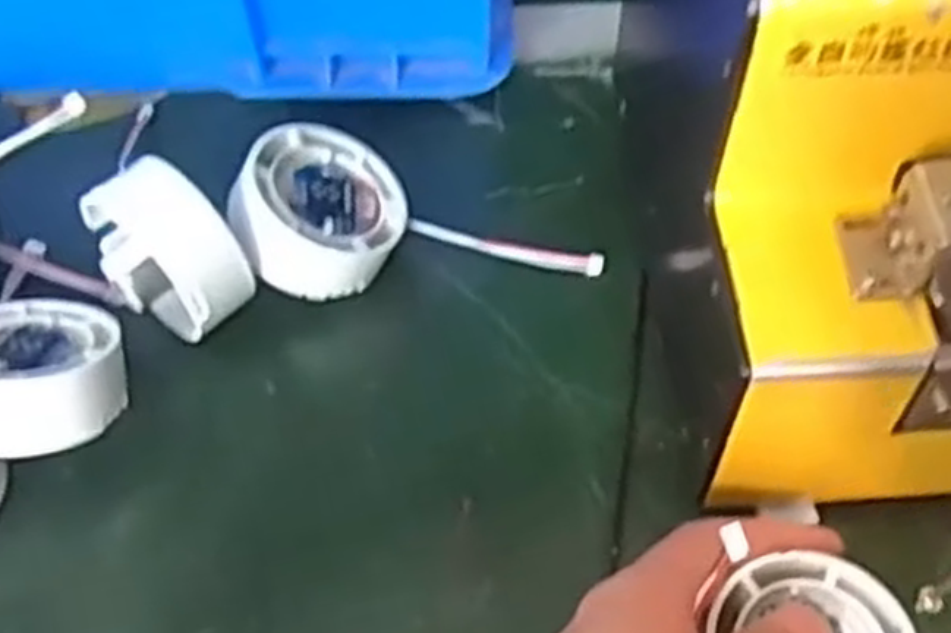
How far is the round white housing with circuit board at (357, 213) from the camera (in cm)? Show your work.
Edges: (279, 126), (592, 275)
True size: about 11.6 cm
Apparent size = sqrt((592 - 279)^2 + (275 - 126)^2) = 347 px
Focal length: about 1140 px
Depth = focal length * true size / apparent size = 1140 * 11.6 / 347 = 38.1 cm
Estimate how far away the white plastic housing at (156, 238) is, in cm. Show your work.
Edges: (107, 178), (225, 320)
True size: about 5.8 cm
Apparent size = sqrt((225 - 107)^2 + (320 - 178)^2) = 185 px
Depth = focal length * true size / apparent size = 1140 * 5.8 / 185 = 35.7 cm
